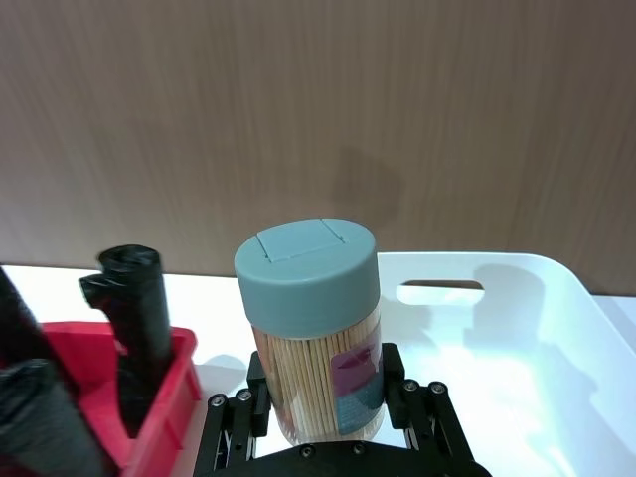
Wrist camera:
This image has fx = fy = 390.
Input: Find which of the surface at <600, 284> and the surface at <602, 442> lies farther from the camera.
Output: the surface at <600, 284>
Input: Depth reading at the surface at <538, 65>?
Output: about 32.8 centimetres
Input: If you measured from the camera, would the surface at <17, 209> or the surface at <116, 253> be closer?
Output: the surface at <116, 253>
